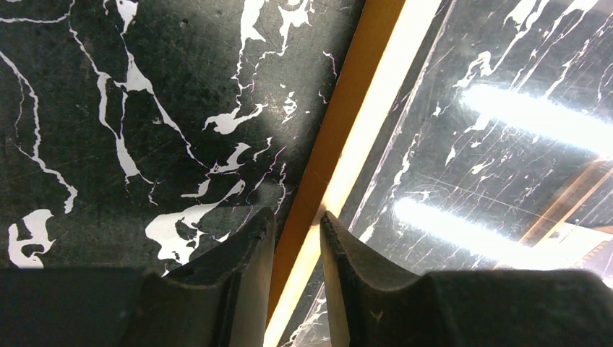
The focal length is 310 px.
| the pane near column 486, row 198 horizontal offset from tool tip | 6.3 inches to the right |
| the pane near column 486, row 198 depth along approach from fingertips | 2.8 inches |
